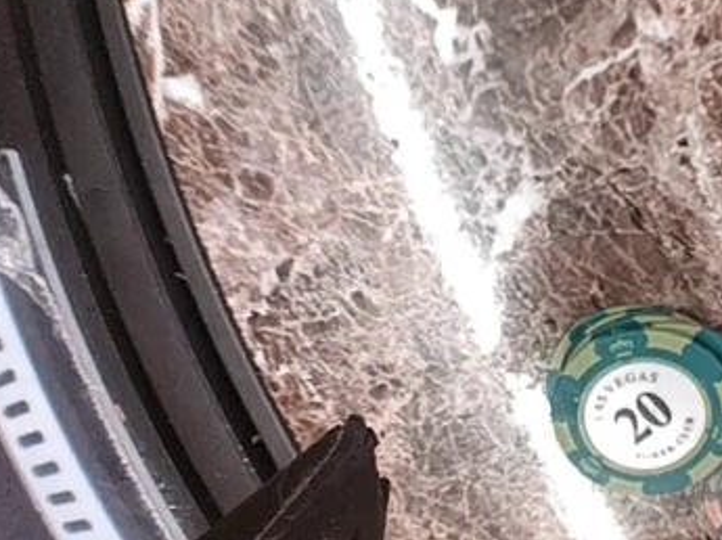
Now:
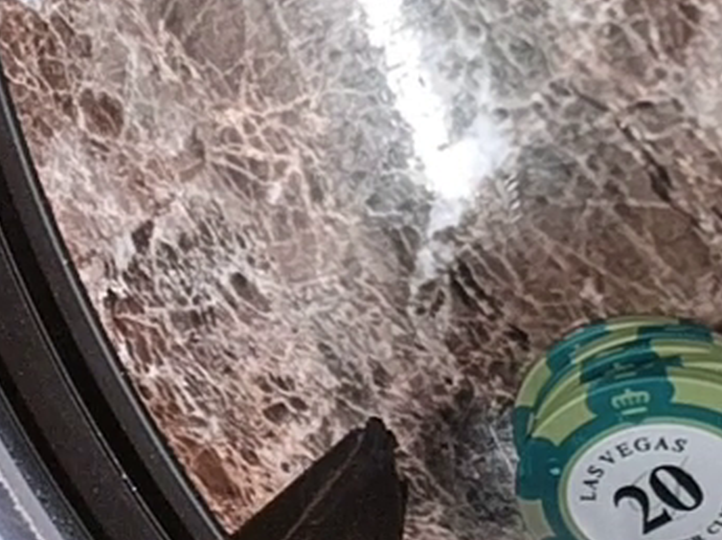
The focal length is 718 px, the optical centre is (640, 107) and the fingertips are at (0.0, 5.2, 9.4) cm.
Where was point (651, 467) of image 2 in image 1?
[637, 394]
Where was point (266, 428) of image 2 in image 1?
[370, 404]
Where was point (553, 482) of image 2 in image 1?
[575, 408]
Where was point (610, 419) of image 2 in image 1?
[609, 360]
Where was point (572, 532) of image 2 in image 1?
[587, 446]
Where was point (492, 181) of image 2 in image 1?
[532, 221]
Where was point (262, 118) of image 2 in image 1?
[379, 186]
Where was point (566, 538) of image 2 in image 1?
[584, 451]
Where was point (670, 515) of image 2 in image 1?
[651, 430]
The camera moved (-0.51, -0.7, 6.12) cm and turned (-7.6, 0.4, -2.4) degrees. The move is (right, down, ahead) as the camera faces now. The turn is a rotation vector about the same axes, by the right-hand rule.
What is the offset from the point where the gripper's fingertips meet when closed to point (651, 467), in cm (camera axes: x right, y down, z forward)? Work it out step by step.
Same point in image 1: (637, 394)
Lens distortion: significant, but it mostly cancels in the depth
Without the rotation = (637, 394) rotated by (7.6, -0.4, 2.4) degrees = (623, 288)
Disparity in y = 288 - 467 = -179 px
Pixels from centre = 288 - 107 = 181 px
Depth = (focal length * move down - pixels from centre * move ahead) / disparity = (718 * (-0.7) - 181 * 6.12) / (-179) = (-502.6 - 1107.72) / (-179) = -1610.32 / (-179) = 9.0 cm
Right of the camera ≈ 0.2 cm
Down from the camera ≈ 4.9 cm
From the fingertips = (right, down, depth) - fingertips = (0.2, 4.9, 9.0) - (0.0, 5.2, 9.4) = (0.2, -0.3, -0.4) cm
Between the fingers? yes
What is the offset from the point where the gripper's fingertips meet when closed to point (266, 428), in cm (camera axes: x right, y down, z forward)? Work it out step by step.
Same point in image 1: (370, 404)
Lens distortion: significant, but it mostly cancels in the depth
Without the rotation = (370, 404) rotated by (7.6, -0.4, 2.4) degrees = (366, 287)
Disparity in y = 287 - 428 = -141 px
Pixels from centre = 287 - 107 = 180 px
Depth = (focal length * move down - pixels from centre * move ahead) / disparity = (718 * (-0.7) - 180 * 6.12) / (-141) = (-502.6 - 1101.6) / (-141) = -1604.2 / (-141) = 11.4 cm
Right of the camera ≈ -7.1 cm
Down from the camera ≈ 6.1 cm
From the fingertips = (right, down, depth) - fingertips = (-7.1, 6.1, 11.4) - (0.0, 5.2, 9.4) = (-7.1, 0.9, 2.0) cm
Between the fingers? no
